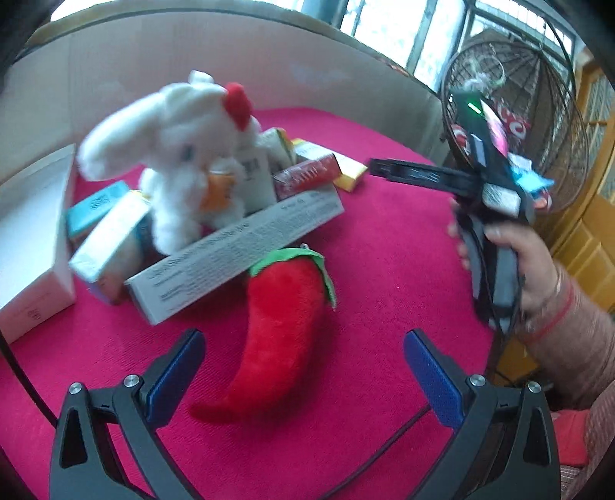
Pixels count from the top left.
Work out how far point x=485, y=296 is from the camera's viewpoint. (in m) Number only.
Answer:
0.176
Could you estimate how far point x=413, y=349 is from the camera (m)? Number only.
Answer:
0.100
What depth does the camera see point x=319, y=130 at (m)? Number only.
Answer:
0.455
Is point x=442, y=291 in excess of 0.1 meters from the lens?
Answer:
Yes.
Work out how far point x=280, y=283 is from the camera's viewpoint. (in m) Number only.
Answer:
0.130
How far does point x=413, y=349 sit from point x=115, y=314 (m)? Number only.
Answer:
0.188
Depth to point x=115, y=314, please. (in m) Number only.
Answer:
0.126
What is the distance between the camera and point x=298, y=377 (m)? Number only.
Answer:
0.111
